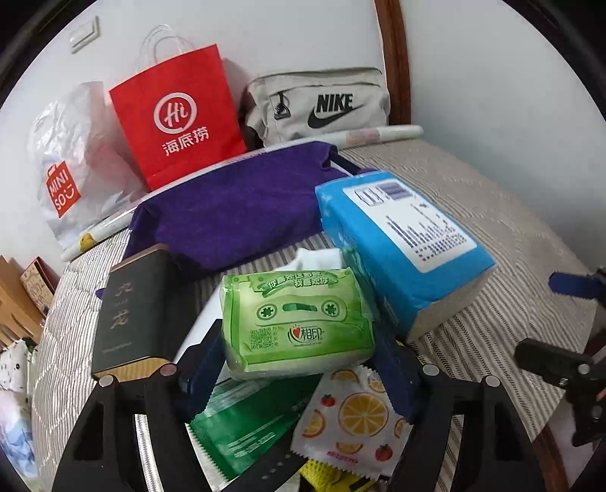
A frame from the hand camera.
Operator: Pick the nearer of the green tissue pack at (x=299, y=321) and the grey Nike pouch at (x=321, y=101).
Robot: green tissue pack
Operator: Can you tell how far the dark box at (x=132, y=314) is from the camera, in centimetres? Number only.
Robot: 13.5
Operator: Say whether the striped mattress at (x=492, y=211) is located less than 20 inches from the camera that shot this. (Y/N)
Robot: Y.
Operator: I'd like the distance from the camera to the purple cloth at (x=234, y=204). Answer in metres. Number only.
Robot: 0.324
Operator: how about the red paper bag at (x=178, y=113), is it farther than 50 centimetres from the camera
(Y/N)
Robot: N.
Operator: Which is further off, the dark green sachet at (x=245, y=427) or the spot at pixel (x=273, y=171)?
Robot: spot at pixel (x=273, y=171)
